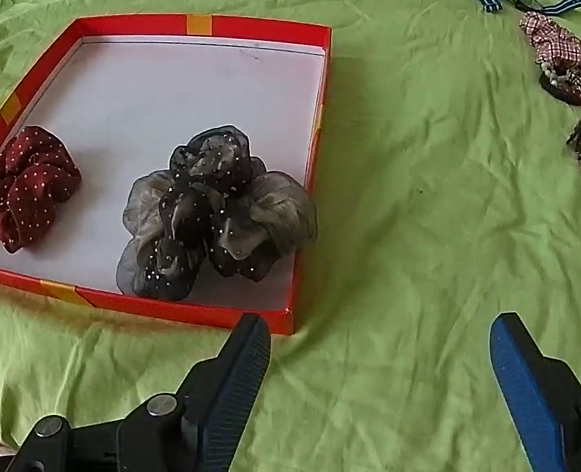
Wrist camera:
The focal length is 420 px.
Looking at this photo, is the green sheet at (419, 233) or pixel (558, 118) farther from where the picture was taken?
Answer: Pixel (558, 118).
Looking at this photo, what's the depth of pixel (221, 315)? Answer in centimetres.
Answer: About 19.9 centimetres.
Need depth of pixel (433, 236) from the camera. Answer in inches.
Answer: About 9.7 inches.
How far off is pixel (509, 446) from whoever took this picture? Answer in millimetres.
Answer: About 178 millimetres.
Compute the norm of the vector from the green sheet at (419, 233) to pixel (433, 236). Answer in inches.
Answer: About 0.3 inches.
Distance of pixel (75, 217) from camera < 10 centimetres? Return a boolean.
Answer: False
